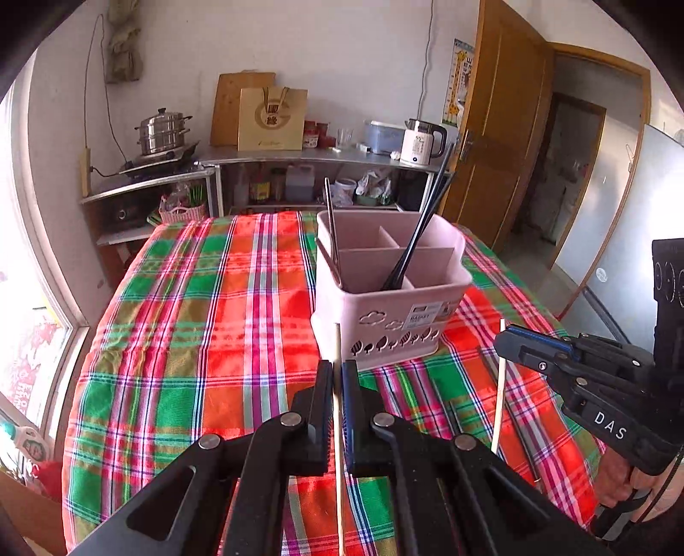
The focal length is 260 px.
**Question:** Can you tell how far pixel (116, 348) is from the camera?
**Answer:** 23.8 cm from the camera.

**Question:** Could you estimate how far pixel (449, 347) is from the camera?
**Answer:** It's 31.5 cm away.

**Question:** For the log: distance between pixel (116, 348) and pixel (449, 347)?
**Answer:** Approximately 42.8 cm.

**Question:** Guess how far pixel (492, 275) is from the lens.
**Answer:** Pixel (492, 275) sits about 47.2 cm away.

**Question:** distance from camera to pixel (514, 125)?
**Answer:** Somewhere near 104.5 cm.

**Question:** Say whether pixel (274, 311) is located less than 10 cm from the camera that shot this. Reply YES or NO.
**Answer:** NO

